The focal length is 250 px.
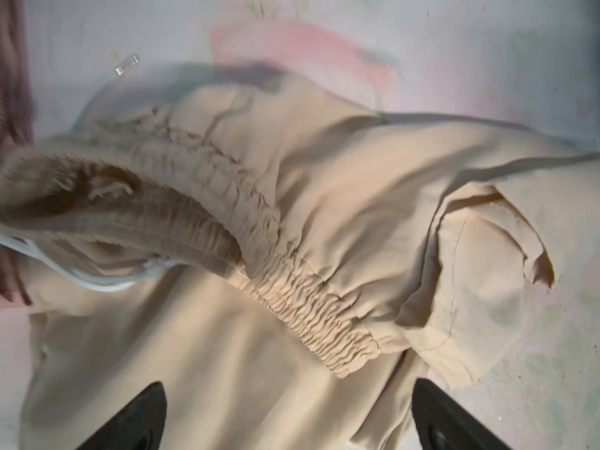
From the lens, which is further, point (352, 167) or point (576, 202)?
point (576, 202)

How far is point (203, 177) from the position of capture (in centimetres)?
14.9

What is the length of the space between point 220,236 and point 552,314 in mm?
371

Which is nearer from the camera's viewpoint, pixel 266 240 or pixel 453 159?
pixel 266 240

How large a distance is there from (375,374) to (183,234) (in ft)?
0.59

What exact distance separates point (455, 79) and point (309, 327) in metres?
0.28

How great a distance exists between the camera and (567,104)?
1.055 feet

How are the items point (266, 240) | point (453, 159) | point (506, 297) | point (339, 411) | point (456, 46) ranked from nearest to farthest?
point (266, 240) → point (339, 411) → point (506, 297) → point (453, 159) → point (456, 46)

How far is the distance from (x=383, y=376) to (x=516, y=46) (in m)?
0.36

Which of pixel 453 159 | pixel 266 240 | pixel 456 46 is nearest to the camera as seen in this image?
pixel 266 240

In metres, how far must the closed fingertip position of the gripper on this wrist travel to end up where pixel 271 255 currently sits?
0.10

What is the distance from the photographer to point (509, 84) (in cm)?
29.9

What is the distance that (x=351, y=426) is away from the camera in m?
0.19

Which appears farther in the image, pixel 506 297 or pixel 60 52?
pixel 506 297

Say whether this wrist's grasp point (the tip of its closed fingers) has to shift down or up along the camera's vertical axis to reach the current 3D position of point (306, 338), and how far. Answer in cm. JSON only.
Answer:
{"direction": "down", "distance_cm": 2.2}

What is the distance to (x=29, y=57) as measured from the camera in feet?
0.58

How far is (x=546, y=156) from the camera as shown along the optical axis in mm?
267

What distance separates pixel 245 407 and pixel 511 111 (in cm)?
38.3

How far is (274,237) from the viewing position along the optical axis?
0.18 metres

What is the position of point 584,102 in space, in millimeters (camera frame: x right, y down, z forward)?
(338, -135, 330)

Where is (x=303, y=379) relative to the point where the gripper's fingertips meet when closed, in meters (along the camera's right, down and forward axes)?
(0.007, 0.056, 0.101)

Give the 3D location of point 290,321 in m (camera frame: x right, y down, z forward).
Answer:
(-0.007, 0.067, 0.182)

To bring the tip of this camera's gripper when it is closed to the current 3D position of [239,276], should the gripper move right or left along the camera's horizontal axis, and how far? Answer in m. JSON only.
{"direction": "left", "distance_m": 0.036}

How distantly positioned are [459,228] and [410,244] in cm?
4.6

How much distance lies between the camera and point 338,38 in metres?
0.25

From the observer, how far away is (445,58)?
27.8 cm

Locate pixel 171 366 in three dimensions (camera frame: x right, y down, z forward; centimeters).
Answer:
(-9.1, 9.4, 16.8)
